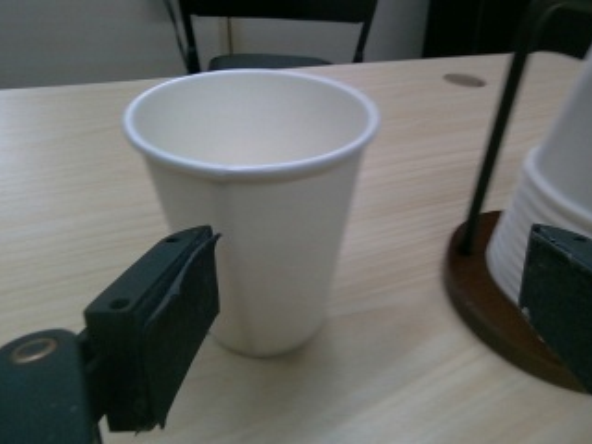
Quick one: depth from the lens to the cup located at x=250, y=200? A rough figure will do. 10 cm
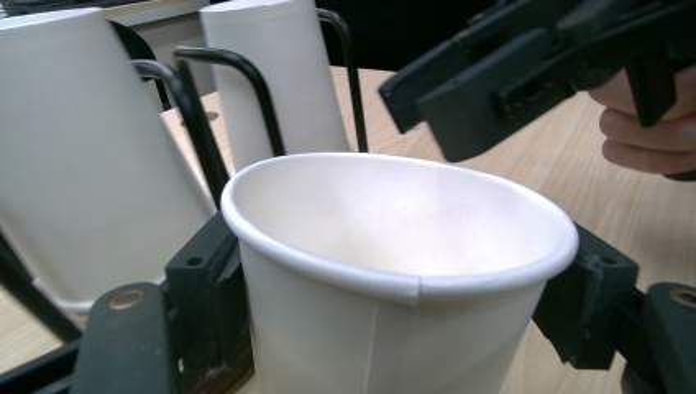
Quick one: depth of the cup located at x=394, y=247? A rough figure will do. 11 cm
